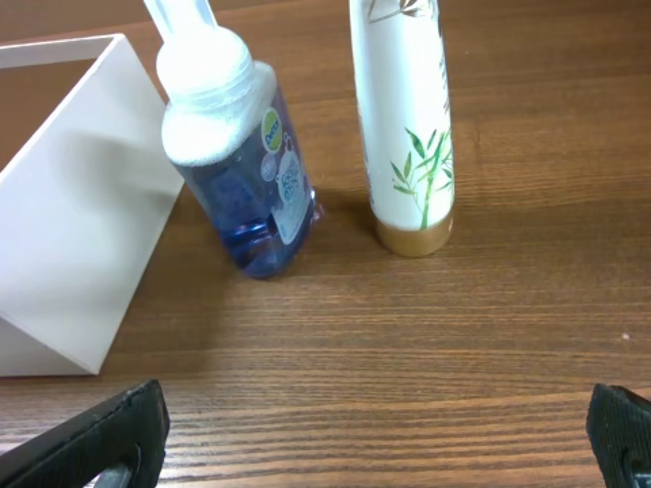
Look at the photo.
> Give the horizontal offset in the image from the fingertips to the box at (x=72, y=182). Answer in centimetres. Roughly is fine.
Left: 17 cm
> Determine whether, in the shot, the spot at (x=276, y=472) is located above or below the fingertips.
Below
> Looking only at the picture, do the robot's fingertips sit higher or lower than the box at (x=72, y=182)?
Lower
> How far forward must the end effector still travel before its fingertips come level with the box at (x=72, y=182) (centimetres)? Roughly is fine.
Approximately 15 cm
